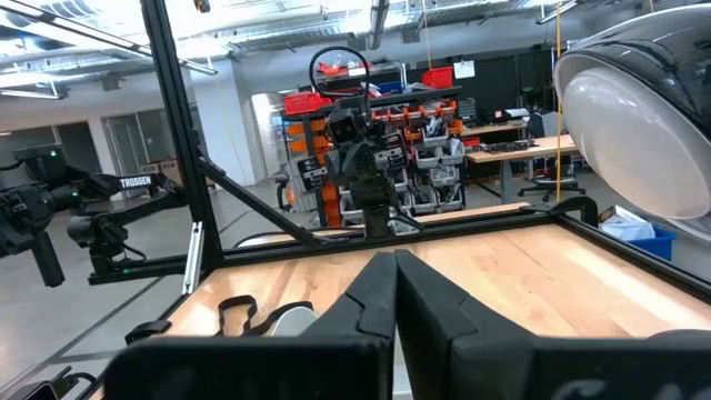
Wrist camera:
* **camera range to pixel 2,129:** 4713 mm
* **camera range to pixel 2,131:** 4689 mm
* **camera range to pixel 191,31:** 4413 mm
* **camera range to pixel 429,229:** 749 mm
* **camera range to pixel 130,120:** 4919 mm
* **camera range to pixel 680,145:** 152 mm
